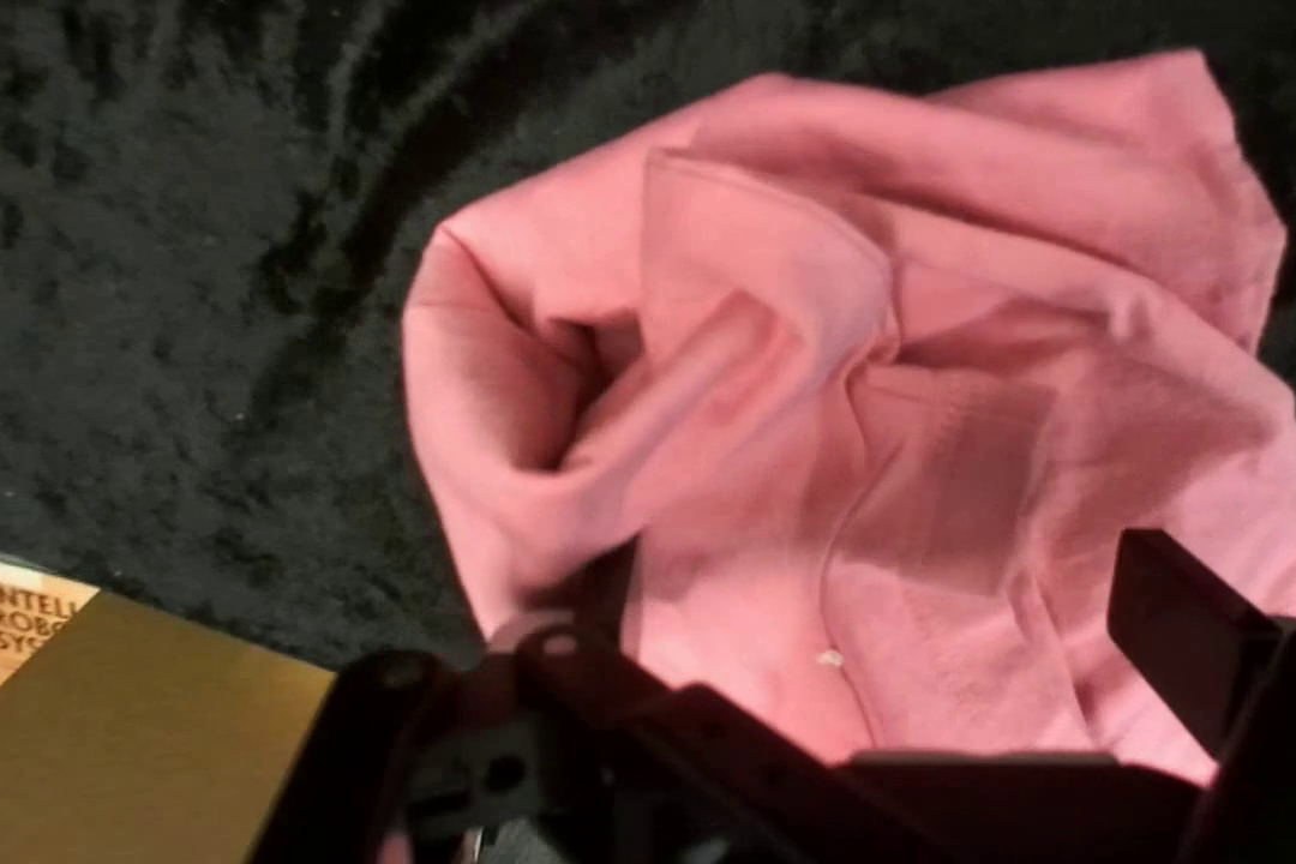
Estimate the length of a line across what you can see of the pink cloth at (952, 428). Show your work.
Actual size ≈ 16.1 cm
Opposite edges: (420, 458), (1292, 409)
Apparent size = √((1292 − 420)² + (458 − 409)²) = 873 px
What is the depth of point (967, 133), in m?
0.145
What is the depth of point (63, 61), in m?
0.169
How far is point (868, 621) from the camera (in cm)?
17.0
